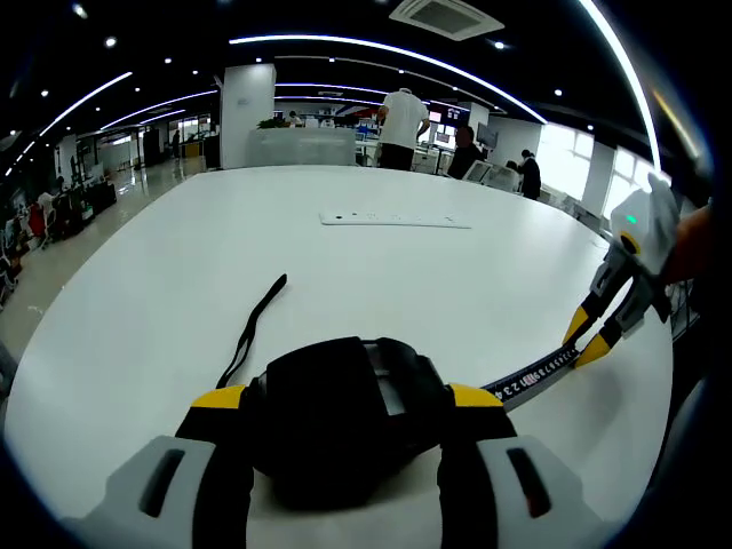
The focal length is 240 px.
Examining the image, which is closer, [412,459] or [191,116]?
[412,459]

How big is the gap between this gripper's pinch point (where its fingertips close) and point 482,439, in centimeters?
6.9

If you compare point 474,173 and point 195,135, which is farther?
point 195,135

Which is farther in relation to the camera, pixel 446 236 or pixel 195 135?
pixel 195 135

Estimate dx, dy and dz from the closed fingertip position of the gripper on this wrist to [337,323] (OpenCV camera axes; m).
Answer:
(-0.018, -0.022, 0.086)

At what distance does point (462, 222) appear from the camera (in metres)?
0.468

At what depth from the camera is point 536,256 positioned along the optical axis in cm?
38.5

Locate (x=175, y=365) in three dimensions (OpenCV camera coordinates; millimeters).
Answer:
(-138, 66, 140)

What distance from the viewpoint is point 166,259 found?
25.4cm

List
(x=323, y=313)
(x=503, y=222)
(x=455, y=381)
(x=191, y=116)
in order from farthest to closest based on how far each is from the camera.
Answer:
1. (x=191, y=116)
2. (x=503, y=222)
3. (x=323, y=313)
4. (x=455, y=381)

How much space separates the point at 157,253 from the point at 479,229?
58.5cm

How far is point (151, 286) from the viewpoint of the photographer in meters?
0.206

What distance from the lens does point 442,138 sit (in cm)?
322.6

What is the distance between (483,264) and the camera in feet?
1.050

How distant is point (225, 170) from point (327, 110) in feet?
20.322

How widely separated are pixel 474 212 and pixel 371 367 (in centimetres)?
61.0

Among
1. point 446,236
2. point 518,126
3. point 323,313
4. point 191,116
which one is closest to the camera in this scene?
point 323,313

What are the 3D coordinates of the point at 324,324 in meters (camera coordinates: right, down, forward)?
(-0.025, 0.037, 0.200)

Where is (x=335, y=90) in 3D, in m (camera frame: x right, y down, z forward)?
(-0.508, -5.105, 5.040)

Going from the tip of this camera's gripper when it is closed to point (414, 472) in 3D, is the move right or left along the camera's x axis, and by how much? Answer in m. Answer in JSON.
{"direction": "right", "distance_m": 0.031}

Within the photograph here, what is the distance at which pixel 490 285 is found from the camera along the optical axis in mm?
277

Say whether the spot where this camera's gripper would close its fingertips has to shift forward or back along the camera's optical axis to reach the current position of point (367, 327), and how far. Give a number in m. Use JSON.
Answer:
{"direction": "forward", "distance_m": 0.085}

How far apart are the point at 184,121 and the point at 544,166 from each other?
29.550ft

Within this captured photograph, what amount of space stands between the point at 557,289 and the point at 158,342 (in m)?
0.519

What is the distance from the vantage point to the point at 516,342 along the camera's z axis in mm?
196

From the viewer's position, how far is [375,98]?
5254 mm

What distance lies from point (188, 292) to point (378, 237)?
0.264 meters
